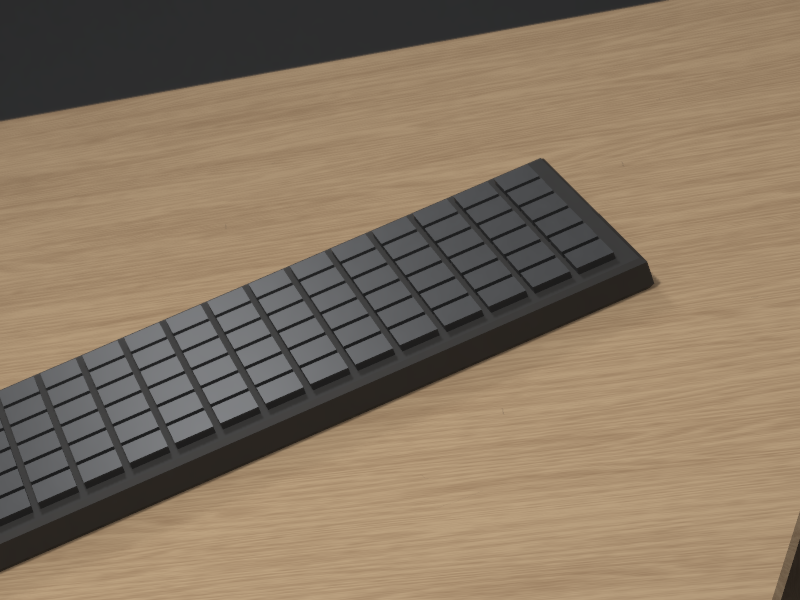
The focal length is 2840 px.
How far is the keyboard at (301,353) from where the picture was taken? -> 1127mm
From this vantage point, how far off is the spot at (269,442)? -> 1095mm
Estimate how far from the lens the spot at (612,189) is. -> 1207mm
